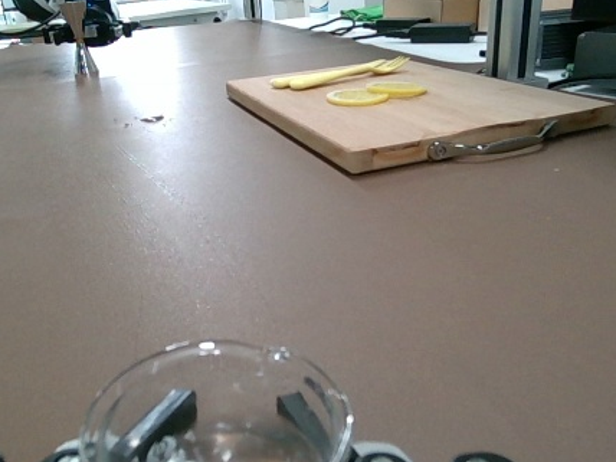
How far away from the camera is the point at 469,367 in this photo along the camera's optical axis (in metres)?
0.204

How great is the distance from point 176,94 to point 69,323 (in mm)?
504

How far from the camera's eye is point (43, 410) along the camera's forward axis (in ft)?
0.633

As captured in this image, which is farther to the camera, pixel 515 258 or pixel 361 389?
pixel 515 258

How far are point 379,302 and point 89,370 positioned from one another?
122 mm

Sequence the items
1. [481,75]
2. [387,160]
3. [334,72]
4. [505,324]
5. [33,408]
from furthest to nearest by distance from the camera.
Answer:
[481,75] → [334,72] → [387,160] → [505,324] → [33,408]

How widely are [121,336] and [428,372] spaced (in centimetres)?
12.5

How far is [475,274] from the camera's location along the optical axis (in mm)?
264

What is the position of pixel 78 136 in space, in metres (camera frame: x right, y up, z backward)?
(-0.227, 0.094, -0.535)

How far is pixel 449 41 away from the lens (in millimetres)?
997

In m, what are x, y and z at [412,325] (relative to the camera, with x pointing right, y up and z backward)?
(0.042, -0.038, -0.229)

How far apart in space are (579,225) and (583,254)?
3.3cm

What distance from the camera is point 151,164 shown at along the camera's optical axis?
0.439 m

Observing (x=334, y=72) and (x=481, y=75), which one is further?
(x=481, y=75)

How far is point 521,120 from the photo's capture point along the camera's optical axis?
16.89 inches

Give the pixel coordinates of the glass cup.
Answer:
[215, 446]

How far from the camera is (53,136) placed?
54.1 cm

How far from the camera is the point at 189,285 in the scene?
267 mm
